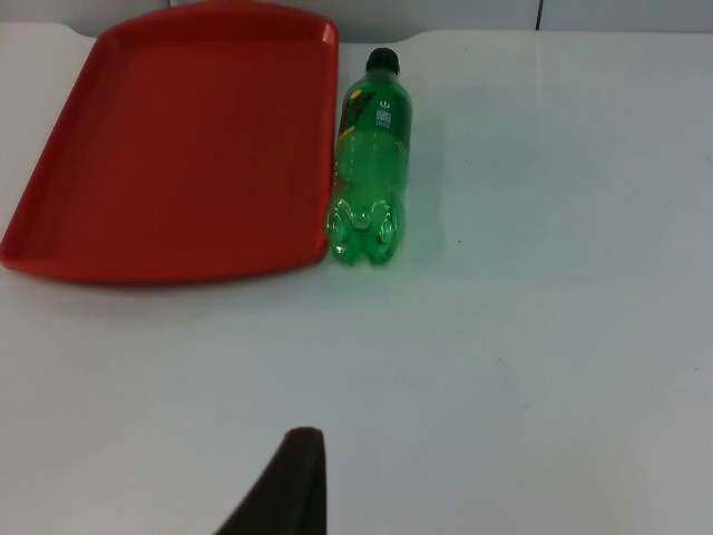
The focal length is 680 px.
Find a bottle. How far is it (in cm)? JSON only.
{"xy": [364, 216], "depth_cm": 48.1}
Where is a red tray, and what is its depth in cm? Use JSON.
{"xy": [184, 167], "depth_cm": 60.0}
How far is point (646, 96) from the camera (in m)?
0.63
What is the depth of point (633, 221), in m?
0.53
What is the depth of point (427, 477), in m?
0.41
